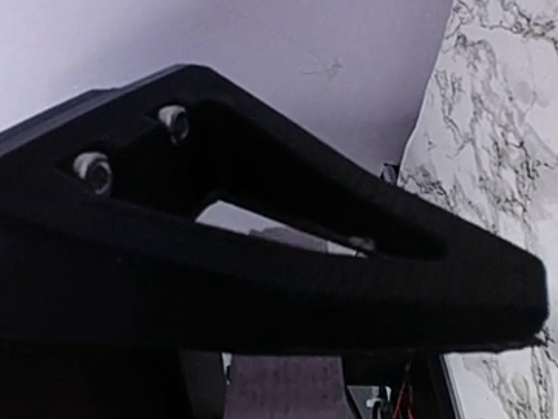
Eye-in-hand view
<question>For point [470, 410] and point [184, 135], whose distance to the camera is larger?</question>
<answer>I think point [470, 410].</answer>
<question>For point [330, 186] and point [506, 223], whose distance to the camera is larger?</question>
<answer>I think point [506, 223].</answer>
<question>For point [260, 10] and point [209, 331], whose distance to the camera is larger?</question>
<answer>I think point [260, 10].</answer>
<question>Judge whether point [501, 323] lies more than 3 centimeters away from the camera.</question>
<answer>Yes.</answer>
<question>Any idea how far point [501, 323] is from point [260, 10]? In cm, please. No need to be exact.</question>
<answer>About 46 centimeters.</answer>
